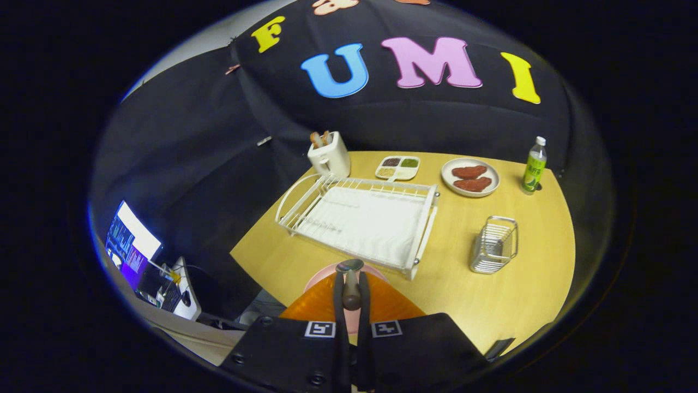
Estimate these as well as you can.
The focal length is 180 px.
Prompt: Please tell me the depth of the four-part dish @ 397,167 as seen from the camera. Give it in centimeters.
Response: 64.9 cm

Prompt: Camera-to-white toaster @ 329,153 range? Give it in centimeters.
Response: 60.6 cm

Prompt: Find the depth of the white dish rack @ 360,218. Give it in centimeters.
Response: 50.7 cm

Prompt: Give an estimate of the distance between the four-part dish @ 397,167 and the white toaster @ 329,153. Give it in centimeters.
Response: 26.2 cm

Prompt: Tell me the distance from the viewpoint to point 293,120. Give it in centimeters.
Response: 91.7 cm

Prompt: Camera distance of point 462,229? Give it in centimeters.
Response: 38.0 cm

Prompt: What's the camera's distance to point 436,302? Give it in centimeters.
Response: 26.9 cm

Prompt: How far do you reckon the white dish rack @ 360,218 is from point 276,254? Give it in centimeters.
Response: 29.2 cm

